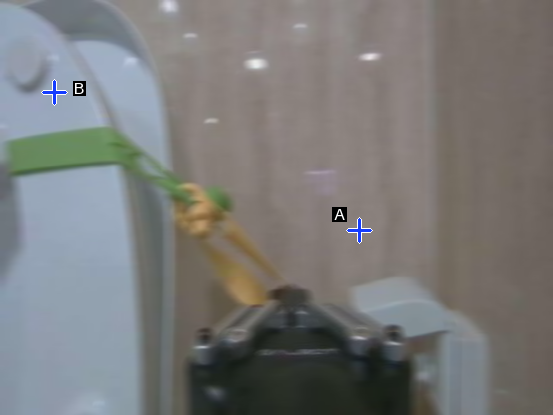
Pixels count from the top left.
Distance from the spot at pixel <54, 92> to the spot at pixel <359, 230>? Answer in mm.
Estimated: 462 millimeters.
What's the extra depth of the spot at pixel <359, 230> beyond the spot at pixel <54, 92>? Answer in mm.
Depth difference is 335 millimeters.
